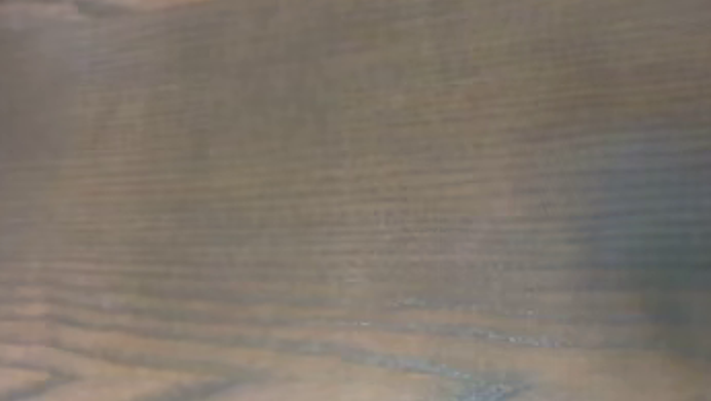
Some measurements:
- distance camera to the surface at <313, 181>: 28.3cm
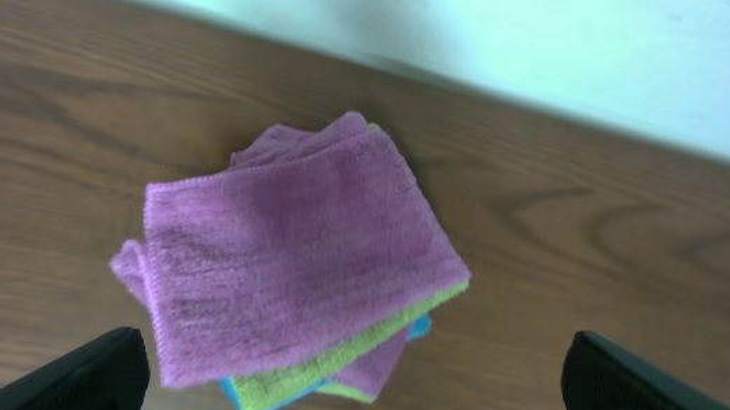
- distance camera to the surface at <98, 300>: 30.8cm
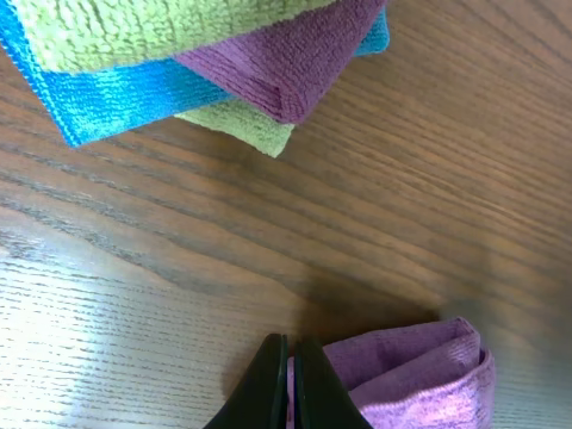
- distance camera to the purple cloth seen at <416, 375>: 20.6cm
